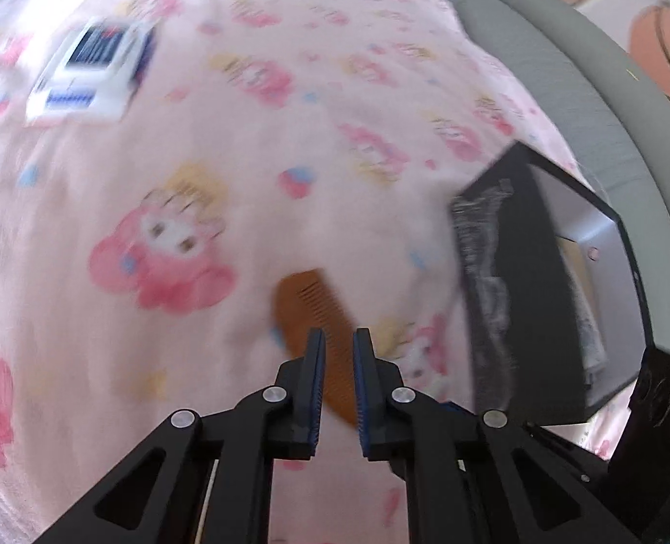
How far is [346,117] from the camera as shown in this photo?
293mm

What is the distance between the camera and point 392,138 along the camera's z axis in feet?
1.042

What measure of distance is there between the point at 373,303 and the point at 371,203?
0.090 m

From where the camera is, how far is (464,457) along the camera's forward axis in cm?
6.5

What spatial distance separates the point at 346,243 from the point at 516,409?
0.187 meters

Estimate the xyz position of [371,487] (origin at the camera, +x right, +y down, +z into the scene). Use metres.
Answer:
(0.024, 0.142, 0.159)

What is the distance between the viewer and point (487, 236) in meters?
0.245

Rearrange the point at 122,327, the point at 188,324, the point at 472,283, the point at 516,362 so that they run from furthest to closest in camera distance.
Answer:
the point at 472,283, the point at 516,362, the point at 188,324, the point at 122,327

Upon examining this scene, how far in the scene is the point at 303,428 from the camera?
7.4cm

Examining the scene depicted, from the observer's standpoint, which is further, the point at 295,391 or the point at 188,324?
the point at 188,324

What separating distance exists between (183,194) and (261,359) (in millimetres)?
112

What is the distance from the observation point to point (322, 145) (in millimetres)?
254

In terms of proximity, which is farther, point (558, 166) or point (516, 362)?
point (558, 166)

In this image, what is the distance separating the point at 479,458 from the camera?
0.203 ft

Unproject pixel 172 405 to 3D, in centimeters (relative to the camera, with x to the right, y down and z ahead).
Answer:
(-8.2, 6.8, 12.4)

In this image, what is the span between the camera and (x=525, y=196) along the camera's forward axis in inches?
8.05

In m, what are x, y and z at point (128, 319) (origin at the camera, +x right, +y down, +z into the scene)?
(-0.107, 0.025, 0.127)

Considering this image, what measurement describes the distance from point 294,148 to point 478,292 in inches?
8.11

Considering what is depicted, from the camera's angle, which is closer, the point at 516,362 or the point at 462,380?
the point at 516,362

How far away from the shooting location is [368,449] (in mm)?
69

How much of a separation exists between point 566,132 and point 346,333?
0.734 meters

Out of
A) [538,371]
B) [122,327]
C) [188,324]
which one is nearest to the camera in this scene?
[122,327]

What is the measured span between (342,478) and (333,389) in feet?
0.195
